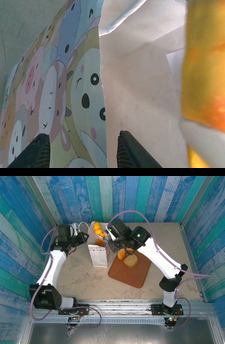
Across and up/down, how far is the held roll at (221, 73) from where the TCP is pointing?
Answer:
Right by 2.5 inches, up by 1.0 inches.
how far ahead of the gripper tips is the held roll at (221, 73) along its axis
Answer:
0.7 inches.
